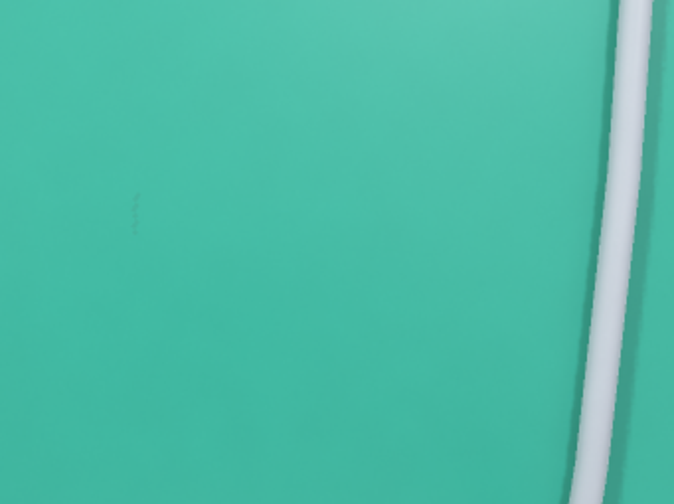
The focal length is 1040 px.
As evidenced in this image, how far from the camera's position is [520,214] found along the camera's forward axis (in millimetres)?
169

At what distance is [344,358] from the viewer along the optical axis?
0.547ft

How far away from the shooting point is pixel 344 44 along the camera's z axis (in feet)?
0.534

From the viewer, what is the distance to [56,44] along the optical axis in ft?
0.513

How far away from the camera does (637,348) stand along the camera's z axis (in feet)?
0.569

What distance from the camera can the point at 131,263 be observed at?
16.1 centimetres

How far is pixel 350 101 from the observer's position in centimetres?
16.4
